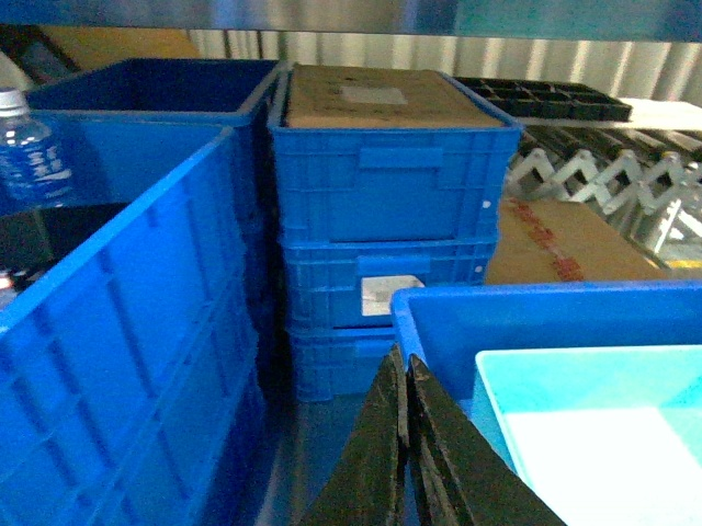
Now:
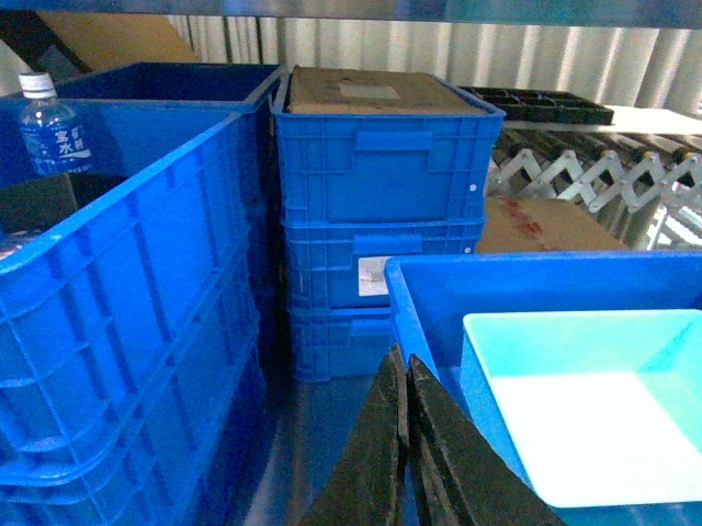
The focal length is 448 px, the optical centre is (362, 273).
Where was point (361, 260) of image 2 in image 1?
[365, 280]
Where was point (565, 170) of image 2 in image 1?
[579, 170]
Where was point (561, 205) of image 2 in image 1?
[575, 209]
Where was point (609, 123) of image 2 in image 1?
[626, 119]
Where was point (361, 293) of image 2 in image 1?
[365, 313]
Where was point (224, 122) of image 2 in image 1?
[214, 142]
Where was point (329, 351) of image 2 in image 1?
[331, 371]
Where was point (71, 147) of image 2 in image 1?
[48, 168]
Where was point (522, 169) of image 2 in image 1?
[534, 170]
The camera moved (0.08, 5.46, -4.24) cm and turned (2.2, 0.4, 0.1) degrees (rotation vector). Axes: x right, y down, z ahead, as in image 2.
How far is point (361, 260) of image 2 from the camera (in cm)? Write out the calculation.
In image 1: (365, 280)
Lens distortion: small
Without the rotation = (365, 280) rotated by (-2.2, -0.4, -0.1) degrees = (362, 297)
Parallax in y = 297 - 260 = 37 px
Pixels from centre = 297 - 273 = 24 px
Depth = (focal length * move down - pixels from centre * move ahead) / parallax = (448 * 5.46 - 24 * (-4.24)) / 37 = (2446.08 - (-101.76)) / 37 = 2547.84 / 37 = 68.9 cm
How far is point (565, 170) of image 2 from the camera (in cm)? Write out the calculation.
In image 1: (579, 170)
Lens distortion: small
Without the rotation = (579, 170) rotated by (-2.2, -0.4, -0.1) degrees = (573, 188)
Parallax in y = 188 - 170 = 18 px
Pixels from centre = 188 - 273 = -85 px
Depth = (focal length * move down - pixels from centre * move ahead) / parallax = (448 * 5.46 - (-85) * (-4.24)) / 18 = (2446.08 - 360.4) / 18 = 2085.68 / 18 = 115.9 cm
